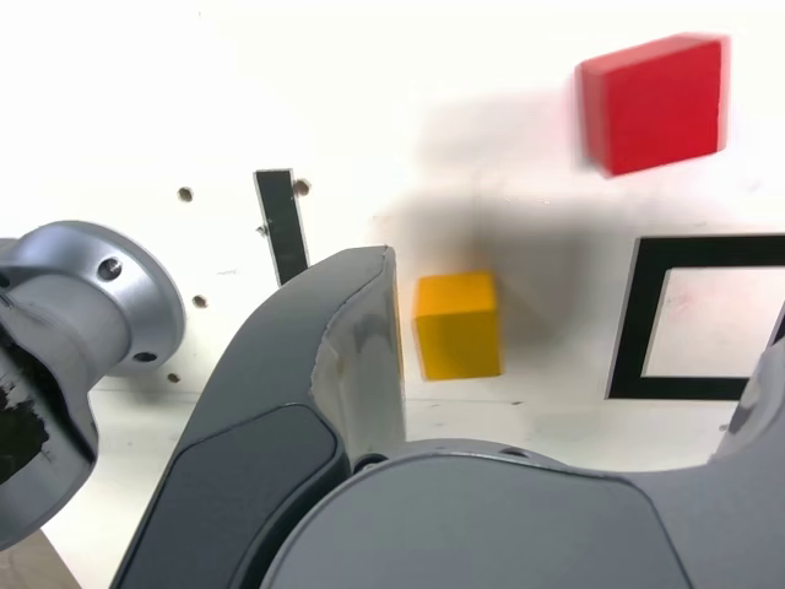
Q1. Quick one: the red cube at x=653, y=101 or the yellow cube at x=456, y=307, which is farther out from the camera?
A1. yellow cube

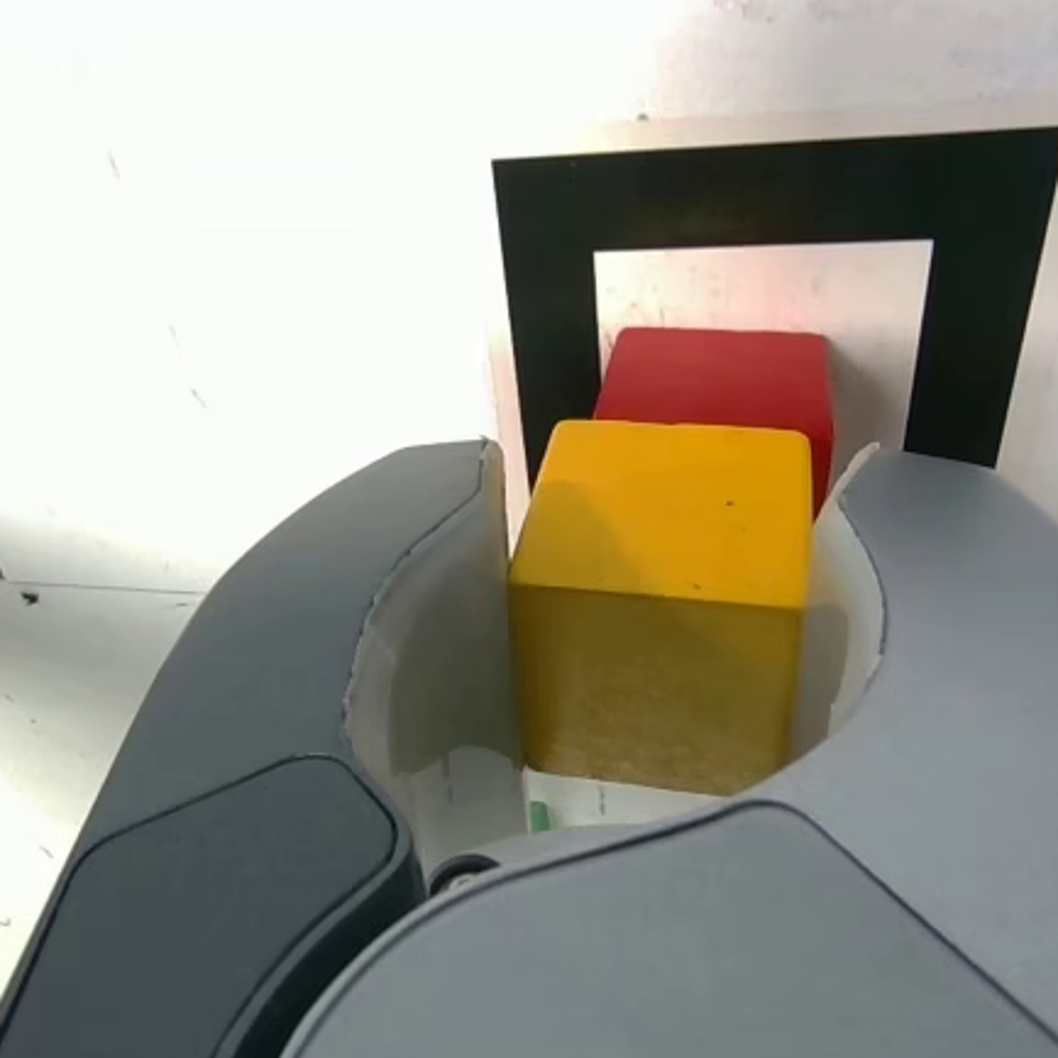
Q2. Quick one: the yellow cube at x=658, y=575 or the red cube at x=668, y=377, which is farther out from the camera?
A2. red cube

